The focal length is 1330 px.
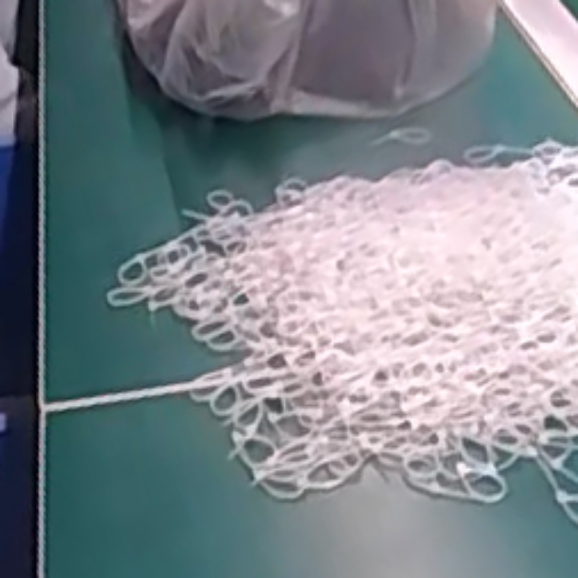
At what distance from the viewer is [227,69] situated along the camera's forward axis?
816 millimetres

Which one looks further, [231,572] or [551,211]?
[551,211]

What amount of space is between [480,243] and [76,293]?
0.220m

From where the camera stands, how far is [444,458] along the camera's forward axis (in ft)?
1.974

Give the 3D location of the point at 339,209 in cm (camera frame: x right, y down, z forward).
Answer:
(2.8, -4.6, 75.6)

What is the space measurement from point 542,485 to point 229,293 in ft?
0.670

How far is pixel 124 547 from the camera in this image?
57.3 centimetres

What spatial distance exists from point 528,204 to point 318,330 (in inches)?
5.82

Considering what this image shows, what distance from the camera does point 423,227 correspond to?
0.722 meters

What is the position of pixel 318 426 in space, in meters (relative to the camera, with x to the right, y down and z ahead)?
(0.013, 0.063, 0.625)

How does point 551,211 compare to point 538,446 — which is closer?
point 538,446

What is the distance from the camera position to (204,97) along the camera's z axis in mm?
851

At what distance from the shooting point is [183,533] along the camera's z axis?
0.579 meters

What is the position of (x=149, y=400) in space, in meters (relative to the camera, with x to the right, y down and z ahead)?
(-0.069, 0.055, 0.655)

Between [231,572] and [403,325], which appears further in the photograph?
[403,325]

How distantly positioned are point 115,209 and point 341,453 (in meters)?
0.247

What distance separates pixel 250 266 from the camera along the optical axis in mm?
725

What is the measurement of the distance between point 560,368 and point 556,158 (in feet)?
0.630

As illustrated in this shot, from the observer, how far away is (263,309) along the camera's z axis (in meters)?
0.692

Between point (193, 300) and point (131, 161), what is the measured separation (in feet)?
0.480

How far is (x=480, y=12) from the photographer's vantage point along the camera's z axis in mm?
795
